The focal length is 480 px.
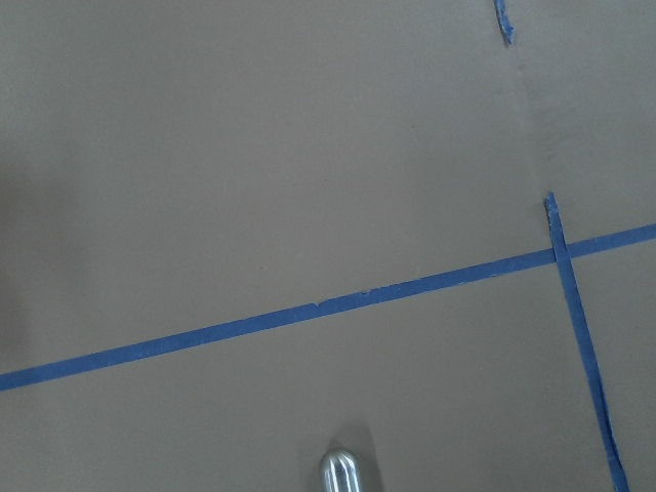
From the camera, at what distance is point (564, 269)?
0.32m

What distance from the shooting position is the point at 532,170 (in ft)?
1.06

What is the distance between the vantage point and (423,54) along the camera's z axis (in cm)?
32.5

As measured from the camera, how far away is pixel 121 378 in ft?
0.97

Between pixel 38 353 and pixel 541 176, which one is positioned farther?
pixel 541 176

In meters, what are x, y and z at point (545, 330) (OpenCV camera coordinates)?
(0.143, 0.054, 0.313)

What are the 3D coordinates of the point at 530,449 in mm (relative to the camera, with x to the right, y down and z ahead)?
(130, 129, 306)

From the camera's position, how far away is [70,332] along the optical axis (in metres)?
0.30

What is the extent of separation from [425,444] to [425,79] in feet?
0.79

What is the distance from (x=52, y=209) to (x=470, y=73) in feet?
0.95

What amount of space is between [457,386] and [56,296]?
25.9cm

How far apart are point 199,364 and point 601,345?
0.858ft

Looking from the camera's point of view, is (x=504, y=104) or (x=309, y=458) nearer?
(x=309, y=458)

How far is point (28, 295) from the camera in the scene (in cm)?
29.6

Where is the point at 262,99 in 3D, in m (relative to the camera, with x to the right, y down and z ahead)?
(-0.043, -0.099, 0.316)

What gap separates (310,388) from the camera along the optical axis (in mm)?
301

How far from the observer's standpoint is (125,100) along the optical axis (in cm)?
31.0

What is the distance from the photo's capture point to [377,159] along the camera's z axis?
31.7 cm

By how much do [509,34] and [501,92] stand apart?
43 millimetres

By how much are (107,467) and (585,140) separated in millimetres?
376
